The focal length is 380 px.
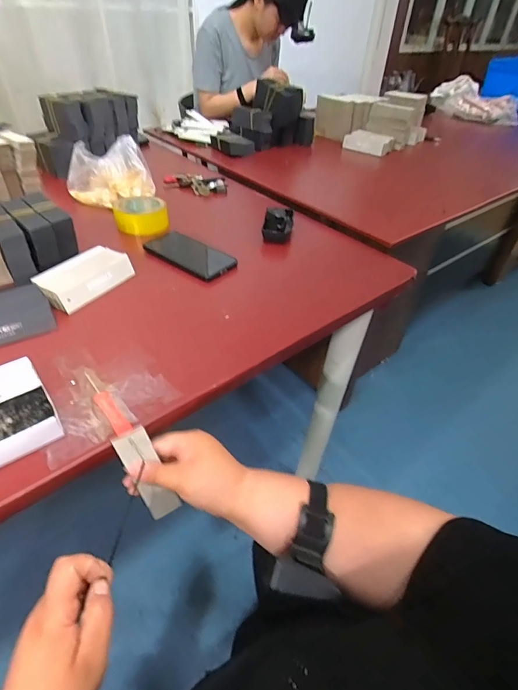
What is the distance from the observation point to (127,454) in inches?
14.75

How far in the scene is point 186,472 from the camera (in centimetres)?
38.8

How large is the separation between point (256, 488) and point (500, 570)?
233mm

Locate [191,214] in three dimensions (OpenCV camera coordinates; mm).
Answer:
(-156, -303, 875)

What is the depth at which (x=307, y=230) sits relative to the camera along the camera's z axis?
2.393ft

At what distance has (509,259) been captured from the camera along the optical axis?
6.016 feet

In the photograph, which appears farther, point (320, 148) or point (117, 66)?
point (117, 66)

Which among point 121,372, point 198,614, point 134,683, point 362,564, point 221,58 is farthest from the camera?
point 221,58

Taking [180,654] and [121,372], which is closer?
[121,372]

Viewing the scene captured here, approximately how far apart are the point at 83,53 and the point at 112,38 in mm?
155

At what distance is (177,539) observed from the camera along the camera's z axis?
0.977 metres

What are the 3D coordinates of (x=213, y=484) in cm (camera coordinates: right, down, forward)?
(-4.6, 14.3, 38.8)

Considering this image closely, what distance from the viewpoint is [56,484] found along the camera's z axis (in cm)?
35.0

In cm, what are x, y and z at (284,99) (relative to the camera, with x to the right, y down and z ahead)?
(6.7, -63.3, 97.3)

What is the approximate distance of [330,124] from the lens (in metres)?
1.182

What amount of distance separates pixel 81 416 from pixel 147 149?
1.008 m

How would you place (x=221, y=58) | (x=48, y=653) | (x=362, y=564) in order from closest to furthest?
(x=48, y=653), (x=362, y=564), (x=221, y=58)

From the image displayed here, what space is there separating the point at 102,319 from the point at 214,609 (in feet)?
2.492

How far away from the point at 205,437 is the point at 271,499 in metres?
0.096

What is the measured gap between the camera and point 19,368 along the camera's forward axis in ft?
1.368

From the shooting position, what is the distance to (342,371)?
0.781 metres

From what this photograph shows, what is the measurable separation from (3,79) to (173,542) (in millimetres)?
1803

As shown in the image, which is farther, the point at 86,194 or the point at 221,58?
the point at 221,58
